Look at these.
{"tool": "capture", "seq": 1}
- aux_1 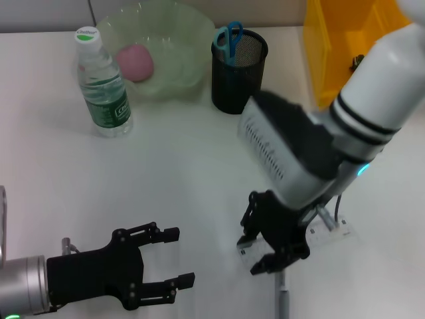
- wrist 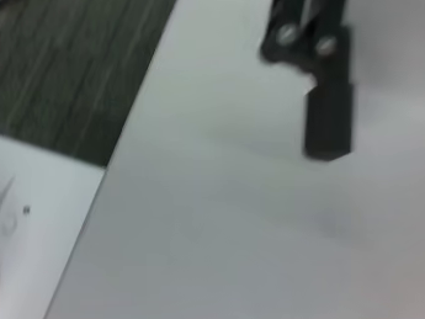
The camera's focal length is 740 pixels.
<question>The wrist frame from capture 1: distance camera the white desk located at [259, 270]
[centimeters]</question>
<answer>24.8 centimeters</answer>
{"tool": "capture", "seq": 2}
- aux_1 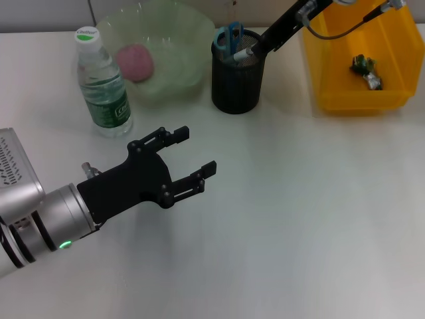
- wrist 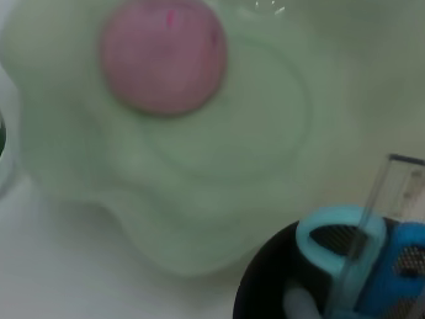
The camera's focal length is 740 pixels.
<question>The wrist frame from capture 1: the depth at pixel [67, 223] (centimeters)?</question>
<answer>77.4 centimeters</answer>
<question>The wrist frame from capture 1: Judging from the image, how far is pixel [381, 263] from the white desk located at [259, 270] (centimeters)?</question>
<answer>3.9 centimeters</answer>
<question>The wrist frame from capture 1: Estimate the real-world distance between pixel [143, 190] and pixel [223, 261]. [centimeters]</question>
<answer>3.7 centimeters</answer>
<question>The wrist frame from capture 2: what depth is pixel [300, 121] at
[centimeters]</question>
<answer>38.5 centimeters</answer>
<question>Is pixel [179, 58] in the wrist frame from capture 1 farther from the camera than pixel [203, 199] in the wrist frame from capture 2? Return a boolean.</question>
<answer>False</answer>
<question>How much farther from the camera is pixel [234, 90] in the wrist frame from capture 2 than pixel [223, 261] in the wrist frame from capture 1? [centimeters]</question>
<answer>14.3 centimeters</answer>
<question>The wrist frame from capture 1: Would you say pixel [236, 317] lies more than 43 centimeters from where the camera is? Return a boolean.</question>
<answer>False</answer>
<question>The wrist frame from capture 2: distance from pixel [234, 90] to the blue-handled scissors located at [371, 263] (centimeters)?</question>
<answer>17.4 centimeters</answer>
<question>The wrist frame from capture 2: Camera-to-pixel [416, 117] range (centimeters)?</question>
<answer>35.0 centimeters</answer>
